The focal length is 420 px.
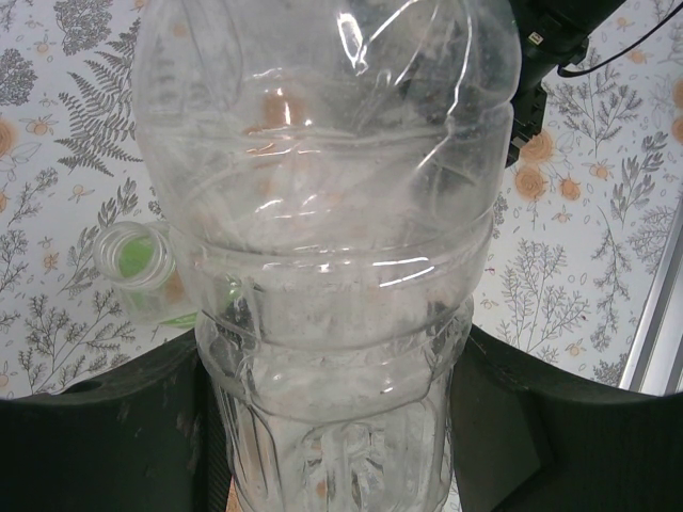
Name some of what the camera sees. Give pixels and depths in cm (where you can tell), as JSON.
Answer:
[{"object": "green-tinted bottle", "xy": [134, 257], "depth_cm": 19.6}, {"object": "clear bottle", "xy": [321, 214]}]

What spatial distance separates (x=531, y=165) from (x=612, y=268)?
0.382ft

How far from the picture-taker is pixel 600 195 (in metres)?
0.386

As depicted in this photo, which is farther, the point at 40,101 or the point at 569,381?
the point at 40,101

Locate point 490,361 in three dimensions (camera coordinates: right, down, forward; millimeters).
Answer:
(33, 22, 89)

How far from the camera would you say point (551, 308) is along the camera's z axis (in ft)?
1.183

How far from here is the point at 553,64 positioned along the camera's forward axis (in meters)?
0.250

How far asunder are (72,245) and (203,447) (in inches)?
12.36

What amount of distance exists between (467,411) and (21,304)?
0.366 meters

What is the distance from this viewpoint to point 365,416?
7.6cm

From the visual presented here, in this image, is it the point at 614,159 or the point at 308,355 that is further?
the point at 614,159

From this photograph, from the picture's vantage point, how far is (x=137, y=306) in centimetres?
21.4

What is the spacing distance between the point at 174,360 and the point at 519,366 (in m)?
0.073

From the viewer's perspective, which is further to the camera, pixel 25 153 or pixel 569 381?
pixel 25 153

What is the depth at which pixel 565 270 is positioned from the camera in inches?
14.51

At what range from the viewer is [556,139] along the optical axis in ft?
1.297

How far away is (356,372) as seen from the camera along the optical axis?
0.253ft

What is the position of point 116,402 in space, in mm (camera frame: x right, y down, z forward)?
(-33, 22, 63)
